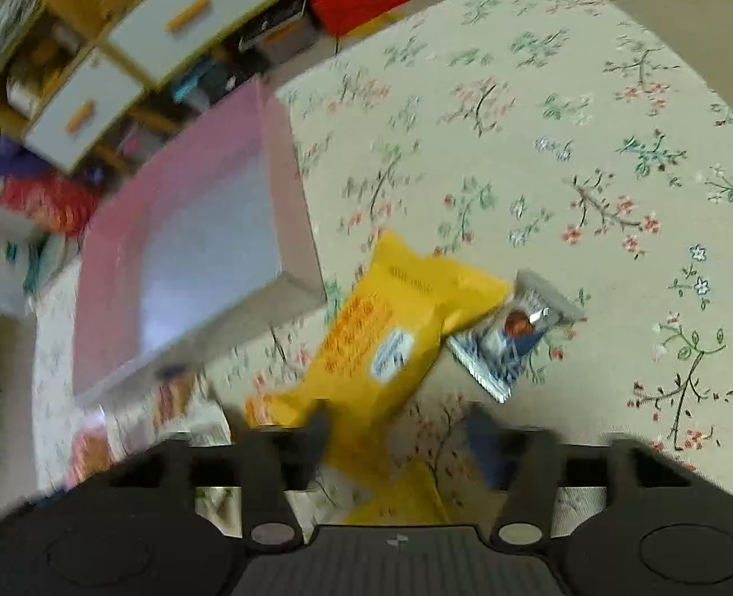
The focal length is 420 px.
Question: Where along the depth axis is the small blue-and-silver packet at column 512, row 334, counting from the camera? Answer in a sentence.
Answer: In camera coordinates, the small blue-and-silver packet at column 512, row 334 has a depth of 7.1 inches.

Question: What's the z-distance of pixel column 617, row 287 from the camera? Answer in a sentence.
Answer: From the viewpoint of this photo, pixel column 617, row 287 is 7.2 inches away.

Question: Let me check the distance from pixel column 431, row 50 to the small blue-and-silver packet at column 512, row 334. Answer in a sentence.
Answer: The distance separating pixel column 431, row 50 and the small blue-and-silver packet at column 512, row 334 is roughly 9.7 inches.

